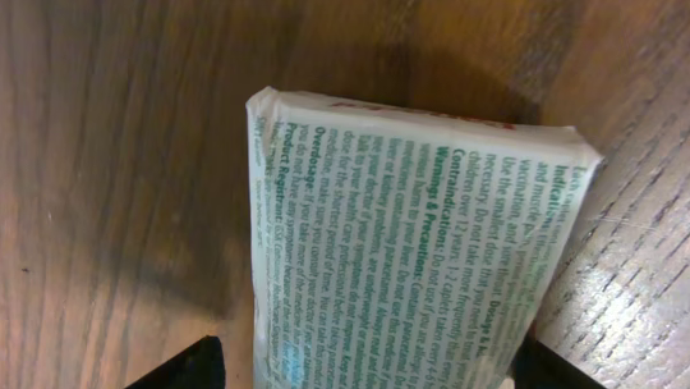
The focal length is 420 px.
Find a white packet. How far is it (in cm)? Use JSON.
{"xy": [417, 204], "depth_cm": 7.0}
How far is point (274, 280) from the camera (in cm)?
8.2
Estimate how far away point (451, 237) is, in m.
0.072
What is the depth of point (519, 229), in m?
0.071
